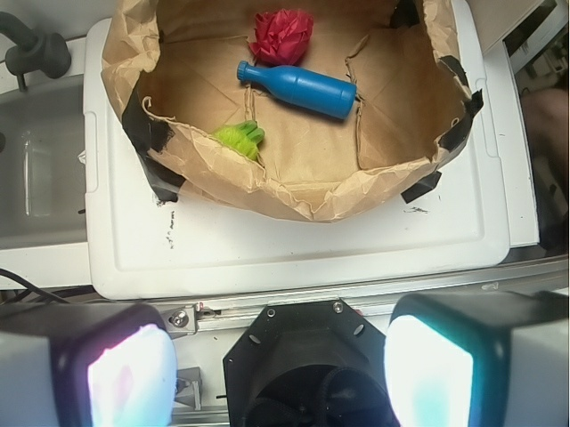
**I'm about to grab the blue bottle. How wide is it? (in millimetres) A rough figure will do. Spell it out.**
Thirty-two millimetres.

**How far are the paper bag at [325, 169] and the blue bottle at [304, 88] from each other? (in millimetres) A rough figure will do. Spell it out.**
Seventy-six millimetres.

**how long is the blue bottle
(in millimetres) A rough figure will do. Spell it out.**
One hundred ten millimetres.

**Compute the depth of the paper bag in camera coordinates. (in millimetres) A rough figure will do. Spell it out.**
Two hundred eighty-two millimetres.

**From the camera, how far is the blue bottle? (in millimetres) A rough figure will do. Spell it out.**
Two hundred sixty-three millimetres.

